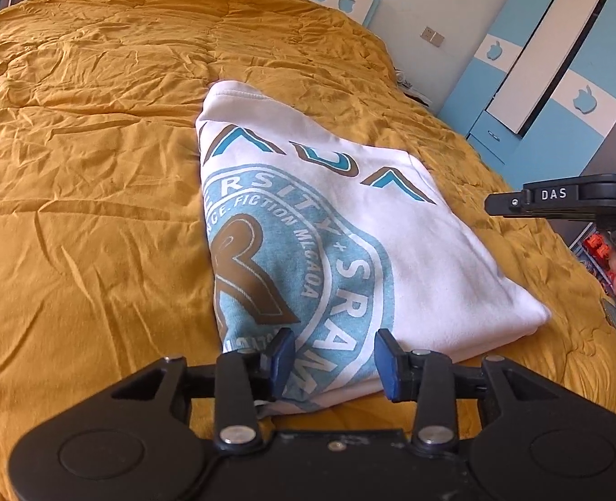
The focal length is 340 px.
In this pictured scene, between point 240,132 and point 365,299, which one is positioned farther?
point 240,132

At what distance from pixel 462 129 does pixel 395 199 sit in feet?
6.733

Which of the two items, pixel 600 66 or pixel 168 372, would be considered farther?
pixel 600 66

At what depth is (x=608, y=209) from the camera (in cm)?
12.6

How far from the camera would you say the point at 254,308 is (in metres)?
0.147

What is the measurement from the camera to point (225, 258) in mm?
160

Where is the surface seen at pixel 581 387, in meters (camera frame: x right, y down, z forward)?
(0.242, 0.124, 0.209)

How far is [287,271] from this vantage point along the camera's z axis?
0.165 meters

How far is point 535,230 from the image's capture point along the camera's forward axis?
51.1 cm

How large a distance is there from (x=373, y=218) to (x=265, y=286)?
10.9 centimetres

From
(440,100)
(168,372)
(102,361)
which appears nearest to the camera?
(168,372)

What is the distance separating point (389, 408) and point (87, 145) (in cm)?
29.4

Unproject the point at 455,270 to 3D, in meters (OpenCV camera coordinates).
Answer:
(0.099, 0.013, 0.212)

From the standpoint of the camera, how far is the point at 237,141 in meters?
0.263

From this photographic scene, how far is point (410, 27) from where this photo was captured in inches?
68.04

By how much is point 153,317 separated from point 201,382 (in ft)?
0.239

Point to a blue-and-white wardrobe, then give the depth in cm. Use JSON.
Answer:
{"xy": [577, 74], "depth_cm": 111.4}

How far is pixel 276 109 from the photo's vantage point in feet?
1.178
